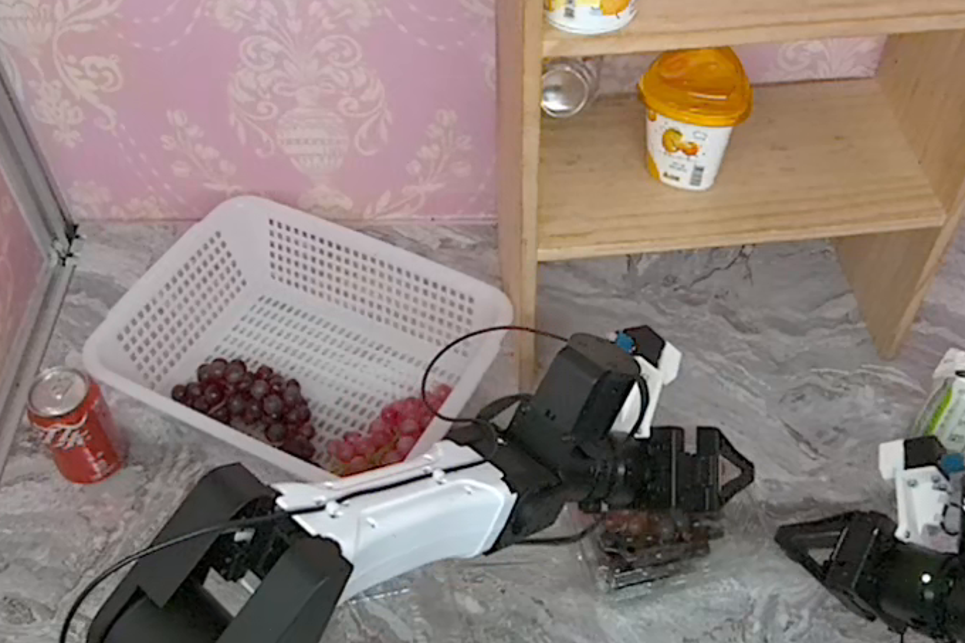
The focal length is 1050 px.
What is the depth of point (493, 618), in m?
0.933
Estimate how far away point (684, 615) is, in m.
0.933
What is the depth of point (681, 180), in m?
0.953
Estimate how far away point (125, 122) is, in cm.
115.5
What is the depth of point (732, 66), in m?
0.910
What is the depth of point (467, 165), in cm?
119.6
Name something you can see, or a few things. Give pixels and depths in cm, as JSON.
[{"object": "small glass jar on shelf", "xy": [568, 83], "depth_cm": 96.4}, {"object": "orange lid white cup", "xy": [693, 100], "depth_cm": 89.5}, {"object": "wooden two-tier shelf", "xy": [820, 67], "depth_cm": 109.5}]
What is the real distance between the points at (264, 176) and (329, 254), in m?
0.171
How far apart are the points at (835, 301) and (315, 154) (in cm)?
60.3
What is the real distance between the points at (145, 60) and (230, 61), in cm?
8.8
